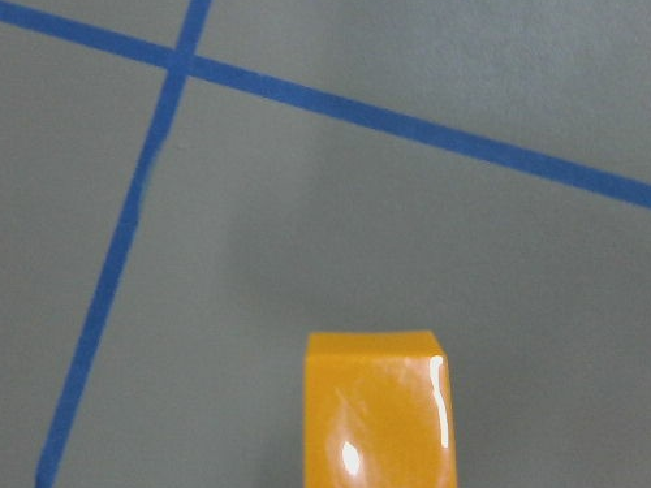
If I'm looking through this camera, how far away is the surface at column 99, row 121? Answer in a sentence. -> The distance between the lens and the surface at column 99, row 121 is 280 mm.
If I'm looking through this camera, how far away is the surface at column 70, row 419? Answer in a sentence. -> The distance between the lens and the surface at column 70, row 419 is 270 mm.
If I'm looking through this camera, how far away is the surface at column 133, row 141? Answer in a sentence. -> The distance between the lens and the surface at column 133, row 141 is 277 mm.
